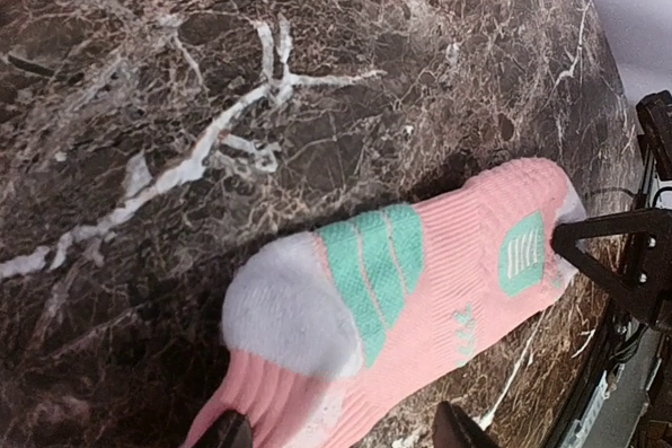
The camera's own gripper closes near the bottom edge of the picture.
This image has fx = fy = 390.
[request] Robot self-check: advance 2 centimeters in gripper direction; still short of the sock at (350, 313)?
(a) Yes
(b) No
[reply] a
